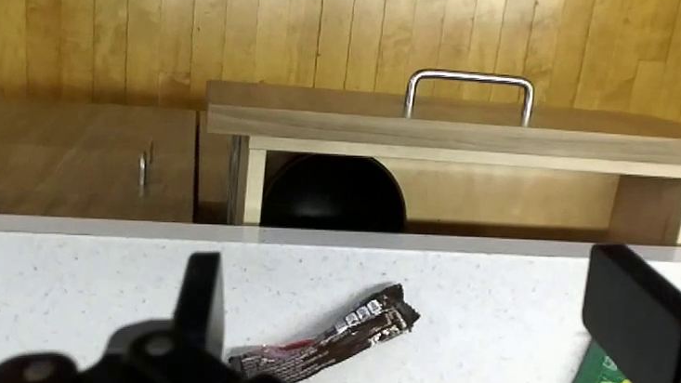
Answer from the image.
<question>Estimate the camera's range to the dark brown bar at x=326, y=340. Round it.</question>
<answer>17 in from the camera.</answer>
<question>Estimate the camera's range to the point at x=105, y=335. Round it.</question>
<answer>17 in from the camera.</answer>
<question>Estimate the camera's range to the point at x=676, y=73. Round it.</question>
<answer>56 in from the camera.</answer>
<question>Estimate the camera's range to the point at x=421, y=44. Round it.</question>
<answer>51 in from the camera.</answer>
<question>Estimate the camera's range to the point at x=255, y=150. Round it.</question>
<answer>19 in from the camera.</answer>
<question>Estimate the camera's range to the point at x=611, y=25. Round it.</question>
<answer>54 in from the camera.</answer>
